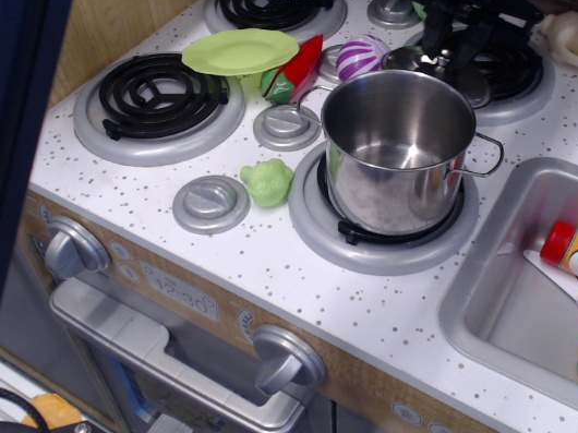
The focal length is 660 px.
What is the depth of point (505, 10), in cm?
45.8
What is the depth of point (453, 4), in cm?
48.0
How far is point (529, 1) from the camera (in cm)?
46.4
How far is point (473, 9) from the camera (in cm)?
47.8
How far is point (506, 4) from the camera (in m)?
0.459
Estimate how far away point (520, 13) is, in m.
0.457
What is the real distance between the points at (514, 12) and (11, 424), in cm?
37.9
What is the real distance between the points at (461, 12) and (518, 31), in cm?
4.3
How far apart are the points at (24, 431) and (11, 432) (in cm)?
0.5
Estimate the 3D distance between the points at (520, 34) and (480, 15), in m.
0.032
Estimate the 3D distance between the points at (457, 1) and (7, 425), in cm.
37.8
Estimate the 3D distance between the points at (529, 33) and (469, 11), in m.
0.045
